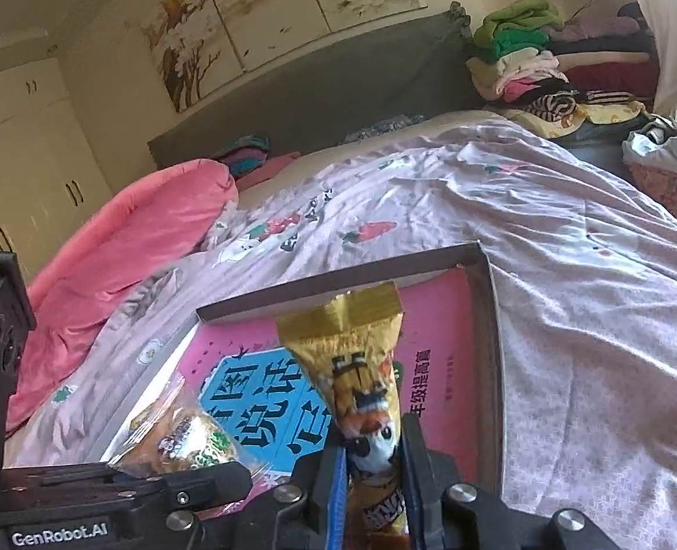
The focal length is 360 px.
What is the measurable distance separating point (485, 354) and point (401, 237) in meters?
0.242

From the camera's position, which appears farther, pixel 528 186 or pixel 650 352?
pixel 528 186

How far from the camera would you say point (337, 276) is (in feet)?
1.015

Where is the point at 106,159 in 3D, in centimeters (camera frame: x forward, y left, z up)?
(246.0, 198.4, 106.1)

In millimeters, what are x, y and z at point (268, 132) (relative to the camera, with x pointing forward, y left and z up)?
(2076, 447, 902)

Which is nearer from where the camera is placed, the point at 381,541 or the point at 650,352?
the point at 381,541

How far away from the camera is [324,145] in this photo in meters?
2.027

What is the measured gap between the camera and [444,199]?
471mm

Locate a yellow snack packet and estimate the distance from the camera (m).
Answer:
(352,357), 0.101 m

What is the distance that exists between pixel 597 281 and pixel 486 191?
266mm

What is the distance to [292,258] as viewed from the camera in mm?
477

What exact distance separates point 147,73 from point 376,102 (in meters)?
1.770

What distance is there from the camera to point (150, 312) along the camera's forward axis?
0.530 meters

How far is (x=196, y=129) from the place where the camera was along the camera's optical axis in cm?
217.8

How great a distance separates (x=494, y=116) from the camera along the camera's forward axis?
112.3 cm

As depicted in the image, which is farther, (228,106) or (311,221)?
(228,106)

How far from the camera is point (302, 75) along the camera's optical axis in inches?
74.65

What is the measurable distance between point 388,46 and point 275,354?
6.564ft

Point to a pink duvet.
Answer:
(138, 218)
